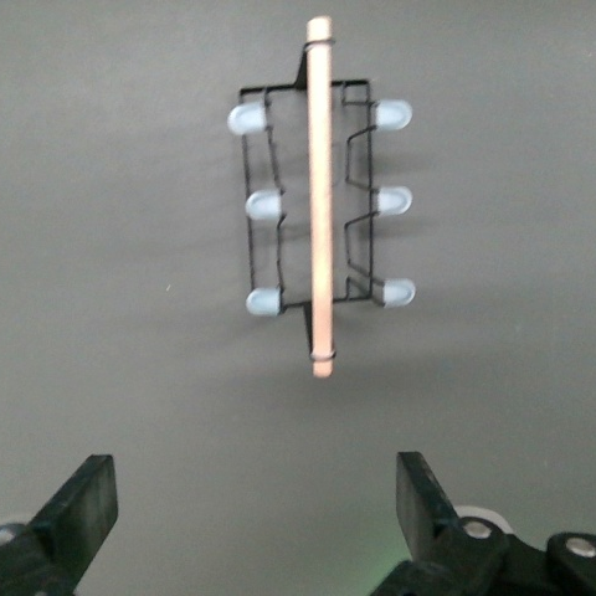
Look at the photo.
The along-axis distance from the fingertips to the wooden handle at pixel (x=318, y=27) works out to 17.0 cm.
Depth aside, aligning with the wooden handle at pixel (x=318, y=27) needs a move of 3.0 cm to the right and 22.9 cm up.
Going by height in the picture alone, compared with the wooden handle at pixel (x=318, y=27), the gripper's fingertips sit lower.
